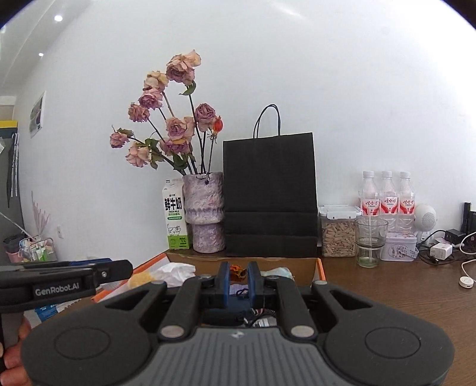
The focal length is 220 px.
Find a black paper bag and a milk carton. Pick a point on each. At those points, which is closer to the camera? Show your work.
Black paper bag: at (269, 196), depth ≈ 57.5 cm
Milk carton: at (175, 217), depth ≈ 70.1 cm
Compare the depths: 57.5 < 70.1
Closer to the camera: black paper bag
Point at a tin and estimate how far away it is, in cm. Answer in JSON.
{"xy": [399, 246], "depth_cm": 45.1}
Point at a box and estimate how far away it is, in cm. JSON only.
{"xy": [320, 267], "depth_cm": 34.4}
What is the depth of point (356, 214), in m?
0.501
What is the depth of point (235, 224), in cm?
61.7
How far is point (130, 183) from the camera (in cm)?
86.4
